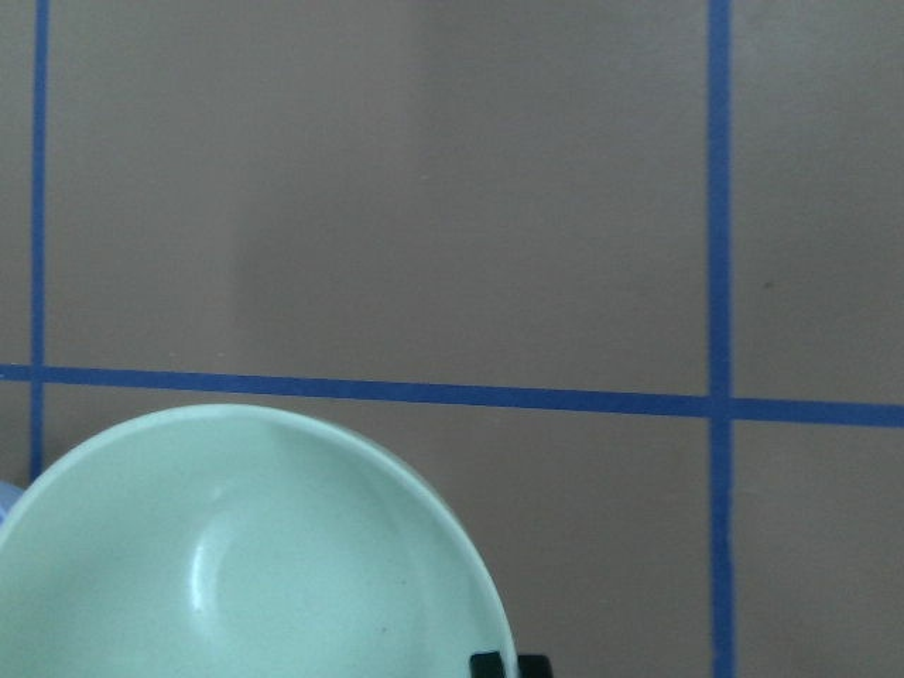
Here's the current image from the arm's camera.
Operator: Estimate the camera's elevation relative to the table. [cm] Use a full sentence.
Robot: The lens's height over the table is 31.5 cm.
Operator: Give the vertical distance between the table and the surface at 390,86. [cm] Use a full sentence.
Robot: The surface at 390,86 is 0.0 cm above the table.
